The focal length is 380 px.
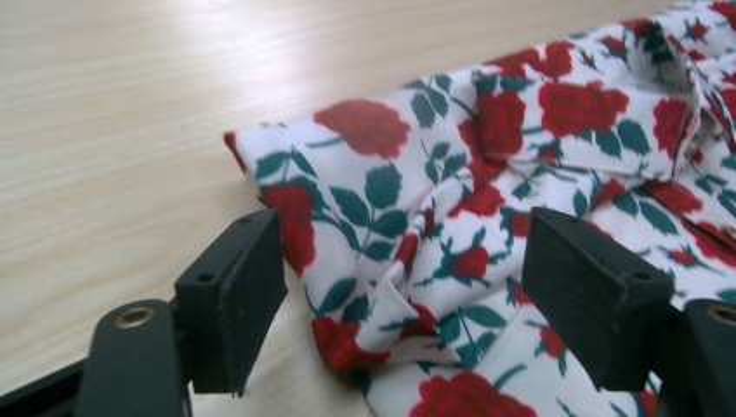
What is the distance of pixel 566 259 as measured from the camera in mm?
82

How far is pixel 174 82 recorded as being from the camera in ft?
0.649

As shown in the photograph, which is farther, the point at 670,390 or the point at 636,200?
the point at 636,200

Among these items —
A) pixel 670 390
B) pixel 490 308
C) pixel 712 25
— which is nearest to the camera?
pixel 670 390

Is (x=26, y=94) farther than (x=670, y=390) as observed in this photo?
Yes

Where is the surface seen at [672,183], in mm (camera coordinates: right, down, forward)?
(153, -13, 188)

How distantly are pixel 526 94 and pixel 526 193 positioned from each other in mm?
47

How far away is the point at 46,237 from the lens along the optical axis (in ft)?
0.449

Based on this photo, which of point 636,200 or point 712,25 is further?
point 712,25

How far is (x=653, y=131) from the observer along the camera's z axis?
170 millimetres

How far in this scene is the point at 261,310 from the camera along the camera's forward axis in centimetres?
8.3

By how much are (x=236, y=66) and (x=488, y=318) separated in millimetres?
184

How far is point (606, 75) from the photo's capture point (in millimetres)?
226

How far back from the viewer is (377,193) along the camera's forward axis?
5.71 inches

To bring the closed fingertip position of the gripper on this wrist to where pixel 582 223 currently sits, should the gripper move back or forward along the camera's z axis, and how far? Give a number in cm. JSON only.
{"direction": "back", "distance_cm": 2.5}

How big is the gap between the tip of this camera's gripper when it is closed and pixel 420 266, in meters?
0.029

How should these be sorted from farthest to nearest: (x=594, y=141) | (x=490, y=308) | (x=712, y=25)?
(x=712, y=25) → (x=594, y=141) → (x=490, y=308)

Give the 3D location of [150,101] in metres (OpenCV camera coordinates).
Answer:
(-0.109, -0.053, 0.186)

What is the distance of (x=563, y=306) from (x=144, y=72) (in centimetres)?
22.2

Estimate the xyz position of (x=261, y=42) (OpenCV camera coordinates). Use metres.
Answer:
(-0.066, -0.102, 0.230)

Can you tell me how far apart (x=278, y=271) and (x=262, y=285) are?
0.036 feet

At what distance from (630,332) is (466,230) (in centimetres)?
8.0

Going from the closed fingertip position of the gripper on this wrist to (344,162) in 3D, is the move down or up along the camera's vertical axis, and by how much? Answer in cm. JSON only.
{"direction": "up", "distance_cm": 2.5}

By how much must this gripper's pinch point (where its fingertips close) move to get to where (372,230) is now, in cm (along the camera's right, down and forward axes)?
(-0.8, 0.1, 2.8)

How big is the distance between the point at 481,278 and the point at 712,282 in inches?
4.06

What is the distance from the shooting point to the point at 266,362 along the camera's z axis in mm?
119

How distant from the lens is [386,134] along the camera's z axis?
0.154 metres
